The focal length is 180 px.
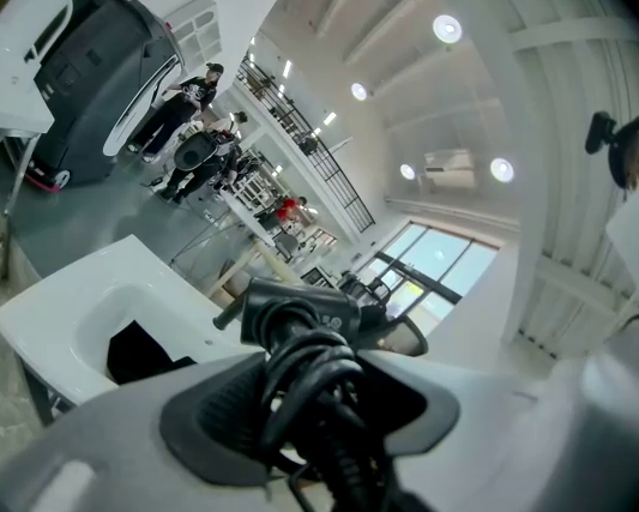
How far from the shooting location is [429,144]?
455.8cm

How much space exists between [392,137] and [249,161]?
473.4 centimetres

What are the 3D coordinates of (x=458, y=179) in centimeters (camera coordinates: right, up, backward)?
(392.6, 218.0, -430.5)

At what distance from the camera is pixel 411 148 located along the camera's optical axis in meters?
5.143

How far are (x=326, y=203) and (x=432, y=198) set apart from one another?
11.585ft

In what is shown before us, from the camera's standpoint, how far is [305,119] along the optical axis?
17.321ft

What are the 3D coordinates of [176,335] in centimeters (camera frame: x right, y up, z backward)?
(-37.8, -21.0, -37.4)

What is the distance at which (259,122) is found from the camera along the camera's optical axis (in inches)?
179.35

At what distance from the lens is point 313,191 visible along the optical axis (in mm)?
6037

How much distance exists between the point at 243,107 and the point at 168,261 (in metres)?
5.356

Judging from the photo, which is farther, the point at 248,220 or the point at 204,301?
the point at 248,220

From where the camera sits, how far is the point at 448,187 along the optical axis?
4.944 metres

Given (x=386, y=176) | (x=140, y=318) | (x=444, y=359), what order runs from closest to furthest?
(x=140, y=318), (x=444, y=359), (x=386, y=176)

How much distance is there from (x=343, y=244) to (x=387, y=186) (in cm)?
287.4

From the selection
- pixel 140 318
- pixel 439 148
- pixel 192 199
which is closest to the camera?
pixel 140 318

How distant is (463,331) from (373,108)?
22.336 ft

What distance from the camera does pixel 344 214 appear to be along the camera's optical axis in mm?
6412

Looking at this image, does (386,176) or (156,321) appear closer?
(156,321)

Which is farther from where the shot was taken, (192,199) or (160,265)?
(192,199)

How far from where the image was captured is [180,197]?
182.5 cm

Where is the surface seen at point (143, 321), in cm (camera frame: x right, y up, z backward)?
(-45.5, -16.8, -33.1)

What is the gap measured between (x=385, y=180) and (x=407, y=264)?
340.2 cm

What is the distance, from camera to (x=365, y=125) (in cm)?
546.9
